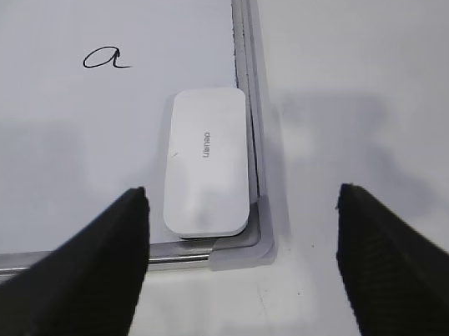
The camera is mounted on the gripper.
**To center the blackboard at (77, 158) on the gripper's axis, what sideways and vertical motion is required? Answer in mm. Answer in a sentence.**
The gripper should go 136 mm left and 97 mm down.

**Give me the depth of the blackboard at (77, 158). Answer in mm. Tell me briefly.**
About 350 mm from the camera.

